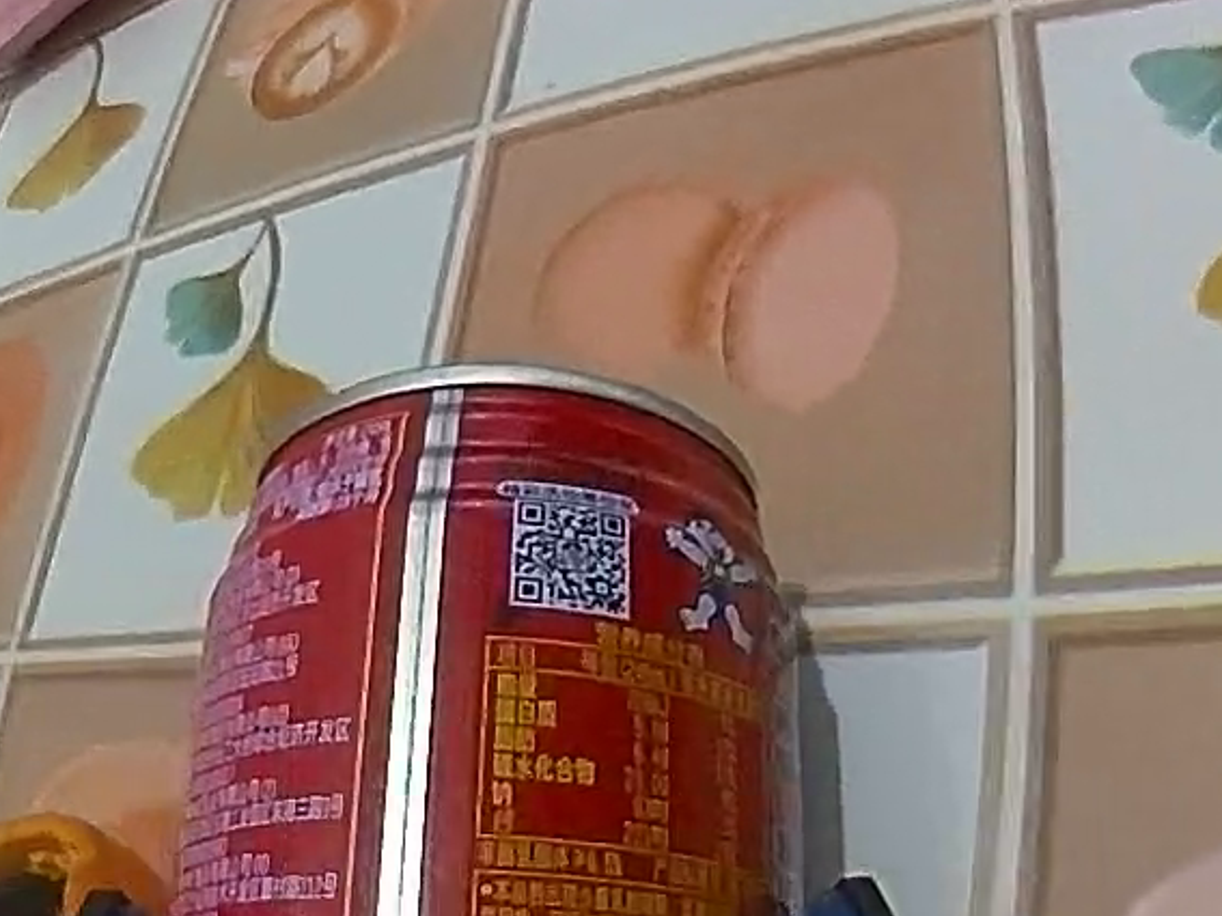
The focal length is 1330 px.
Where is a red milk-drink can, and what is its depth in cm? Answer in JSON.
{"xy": [494, 858], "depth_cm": 10.5}
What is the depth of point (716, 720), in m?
0.115
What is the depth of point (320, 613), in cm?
11.6
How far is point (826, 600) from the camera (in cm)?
16.2
